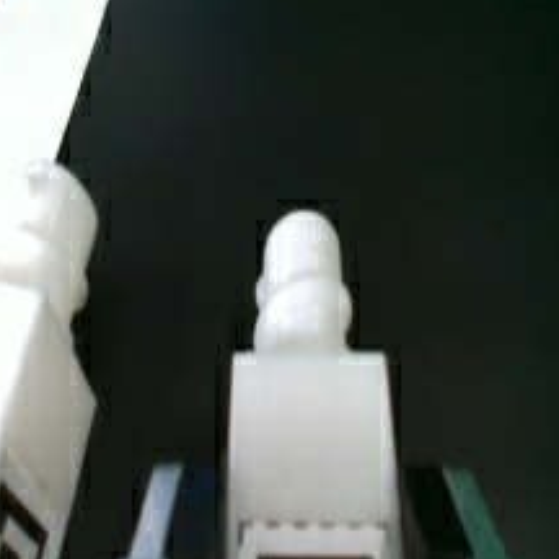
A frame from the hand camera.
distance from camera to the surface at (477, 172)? 142 mm.
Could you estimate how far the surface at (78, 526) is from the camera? 103 mm.
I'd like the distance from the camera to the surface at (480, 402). 113 mm.
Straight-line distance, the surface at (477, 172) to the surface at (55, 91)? 155 mm.
